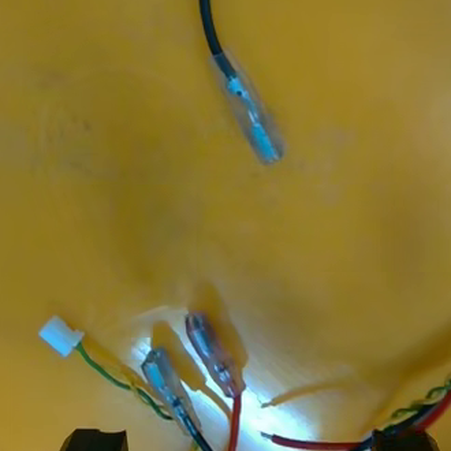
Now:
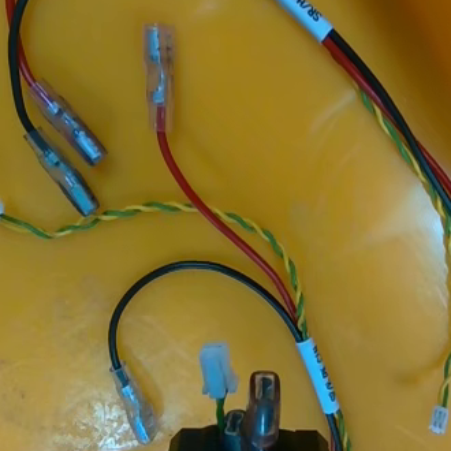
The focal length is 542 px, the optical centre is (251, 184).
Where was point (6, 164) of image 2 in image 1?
out of view
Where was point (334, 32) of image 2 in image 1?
out of view
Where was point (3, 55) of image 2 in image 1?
out of view
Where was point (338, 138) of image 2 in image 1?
out of view
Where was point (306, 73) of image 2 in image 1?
out of view
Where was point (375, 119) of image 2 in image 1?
out of view
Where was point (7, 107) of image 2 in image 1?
out of view
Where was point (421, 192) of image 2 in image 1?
out of view
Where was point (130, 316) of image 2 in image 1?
out of view
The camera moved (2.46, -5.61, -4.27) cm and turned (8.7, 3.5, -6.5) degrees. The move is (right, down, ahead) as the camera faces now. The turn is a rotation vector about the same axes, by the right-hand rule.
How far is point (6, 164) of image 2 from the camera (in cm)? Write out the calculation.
Same point in image 1: out of view, so can't triangulate
Depth: about 12.5 cm
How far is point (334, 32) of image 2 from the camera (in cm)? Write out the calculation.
Same point in image 1: out of view, so can't triangulate
Depth: about 11.4 cm
